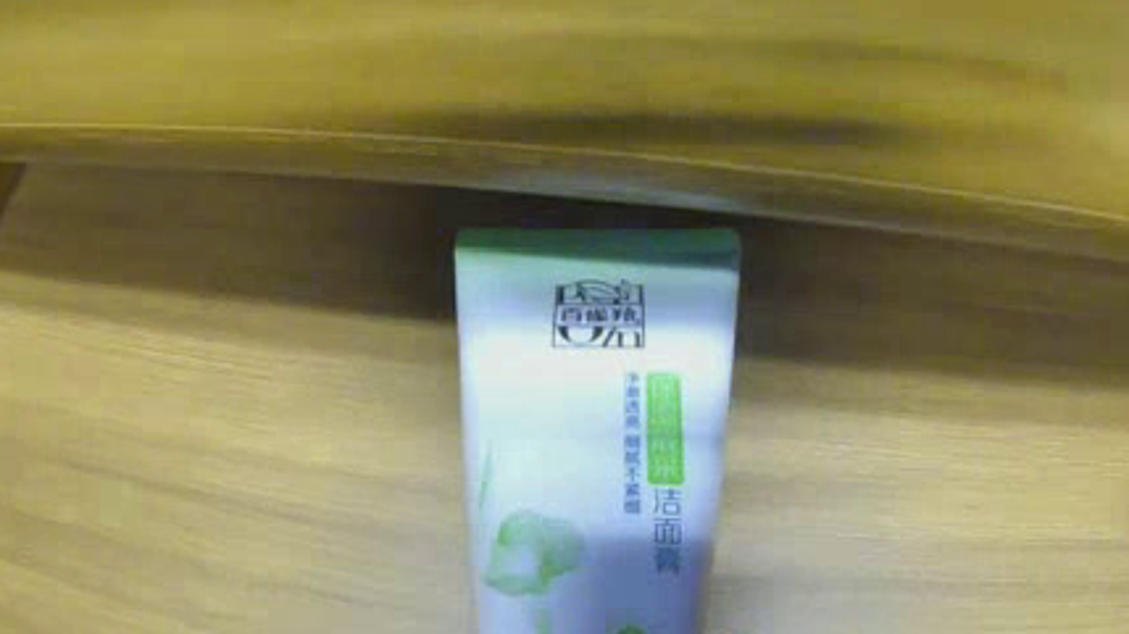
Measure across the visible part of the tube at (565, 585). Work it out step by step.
Actual size ≈ 3.3 cm
Edge pixels: (475, 585), (701, 585)
Size in the image = 701 - 475 = 226 px
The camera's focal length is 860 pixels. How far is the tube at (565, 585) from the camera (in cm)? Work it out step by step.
Depth = focal length × actual size / size in the image = 860 × 3.3 / 226 = 12.6 cm
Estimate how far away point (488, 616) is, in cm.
12.0
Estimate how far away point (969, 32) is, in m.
0.153
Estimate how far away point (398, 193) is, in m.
0.289
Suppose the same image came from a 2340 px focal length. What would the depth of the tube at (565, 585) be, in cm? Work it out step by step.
Depth = focal length × actual size / size in the image = 2340 × 3.3 / 226 = 34.2 cm
